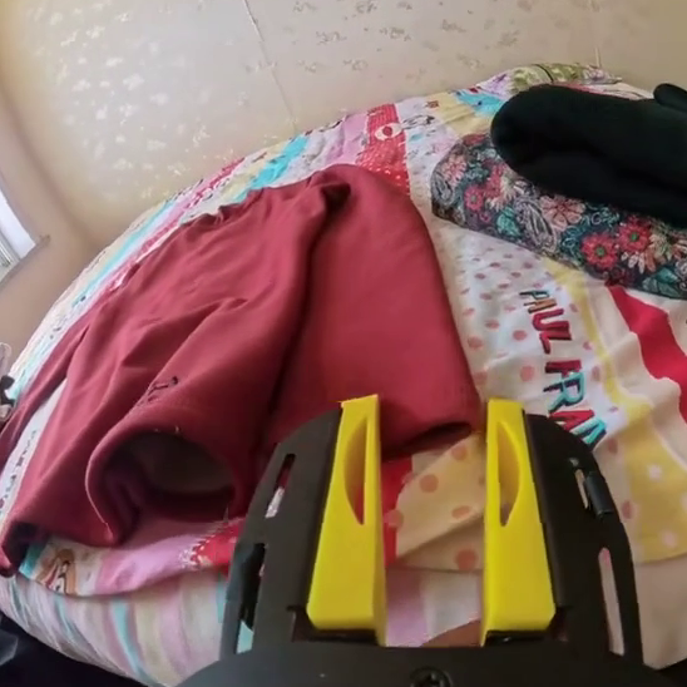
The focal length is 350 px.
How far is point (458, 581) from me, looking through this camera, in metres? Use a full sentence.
From the lens, point (458, 581) is about 0.116 metres away.

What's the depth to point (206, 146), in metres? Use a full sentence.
The distance from the camera to point (206, 146) is 1.590 metres.

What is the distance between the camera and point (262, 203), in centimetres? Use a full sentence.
The estimated depth of point (262, 203) from the camera is 67.0 centimetres.

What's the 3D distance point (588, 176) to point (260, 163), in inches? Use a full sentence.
The distance separating point (588, 176) and point (260, 163) is roughly 50.7 inches.

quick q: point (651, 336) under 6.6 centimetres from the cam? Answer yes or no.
no

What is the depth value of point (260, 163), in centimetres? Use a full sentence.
The range from the camera to point (260, 163) is 126.6 centimetres.

